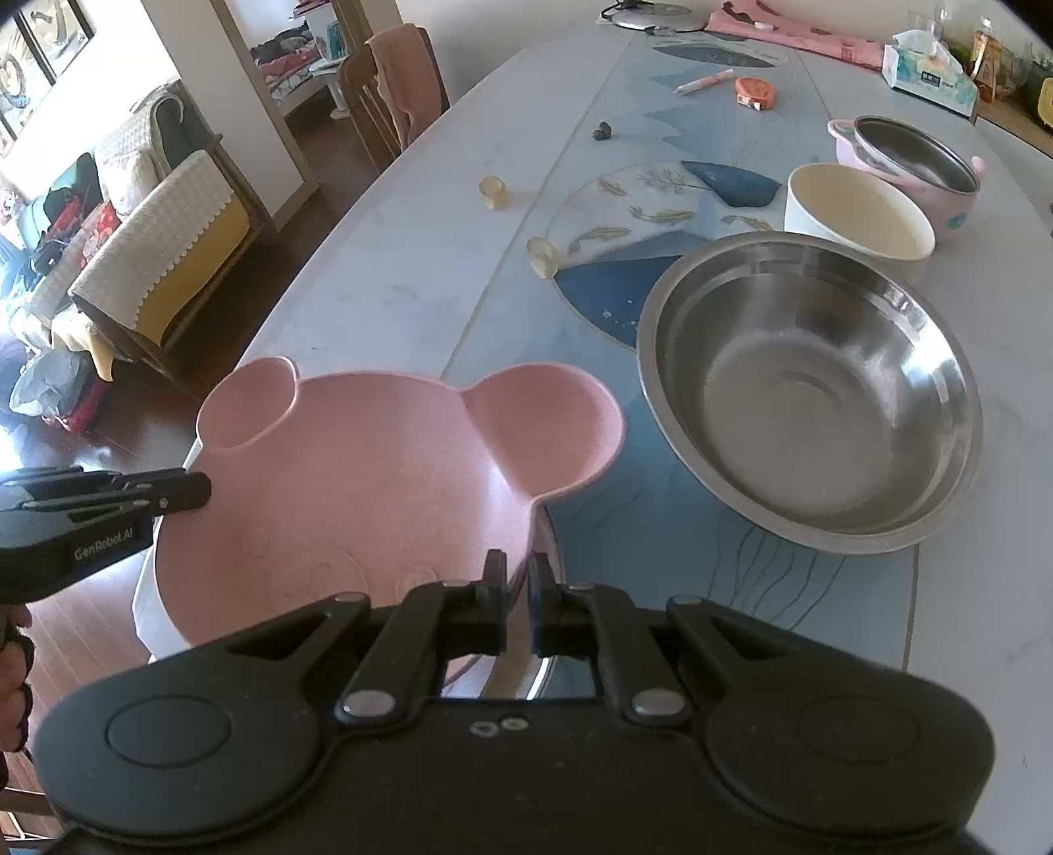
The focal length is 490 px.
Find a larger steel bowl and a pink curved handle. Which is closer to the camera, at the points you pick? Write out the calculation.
Larger steel bowl: pixel (806, 384), depth ≈ 24.8 cm
Pink curved handle: pixel (550, 425), depth ≈ 18.7 cm
Depths: 18.7 < 24.8
Closer to the camera: pink curved handle
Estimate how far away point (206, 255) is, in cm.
146.7
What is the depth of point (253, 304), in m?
1.640
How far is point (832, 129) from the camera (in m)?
0.272
